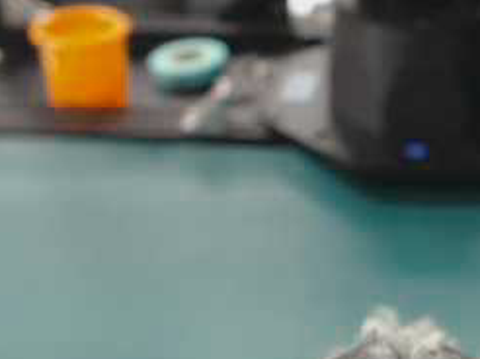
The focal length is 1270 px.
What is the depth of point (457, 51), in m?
0.79
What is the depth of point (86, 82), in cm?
88.6
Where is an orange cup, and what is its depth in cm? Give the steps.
Position in the image: (80, 39)
Opposite edges: (40, 57), (127, 57)
Span in pixels = 127 − 40 = 87 px
Physical span ≈ 6.0 cm
Depth = focal length × physical span ÷ span in pixels = 1270 × 6.0 ÷ 87 = 87.6 cm
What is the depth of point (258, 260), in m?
0.71
